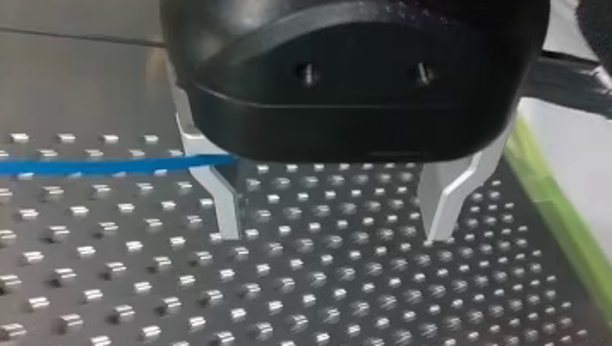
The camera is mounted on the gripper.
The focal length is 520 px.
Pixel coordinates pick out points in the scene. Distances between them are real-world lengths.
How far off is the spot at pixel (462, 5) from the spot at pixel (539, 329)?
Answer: Around 311 mm, point to point.
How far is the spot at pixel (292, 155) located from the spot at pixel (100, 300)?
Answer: My estimate is 151 mm.
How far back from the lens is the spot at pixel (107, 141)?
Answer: The spot at pixel (107, 141) sits about 255 mm away.
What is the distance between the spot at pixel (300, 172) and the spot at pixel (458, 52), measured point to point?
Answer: 233 mm or so.
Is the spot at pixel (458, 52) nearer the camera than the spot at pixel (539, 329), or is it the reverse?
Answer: The spot at pixel (458, 52) is closer.
